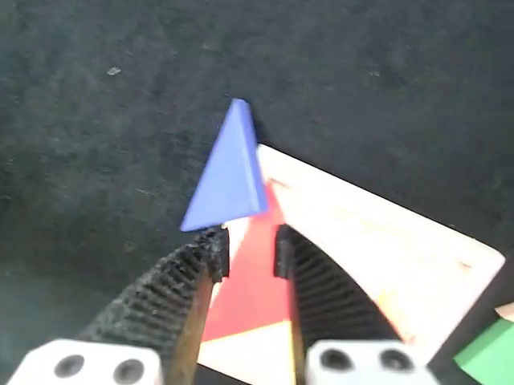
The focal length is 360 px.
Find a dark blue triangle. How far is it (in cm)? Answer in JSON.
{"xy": [229, 177], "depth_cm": 15.2}
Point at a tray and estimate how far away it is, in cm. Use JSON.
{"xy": [450, 249], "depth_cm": 16.7}
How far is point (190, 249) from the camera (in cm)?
11.5
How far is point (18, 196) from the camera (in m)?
0.168
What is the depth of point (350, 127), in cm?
15.1
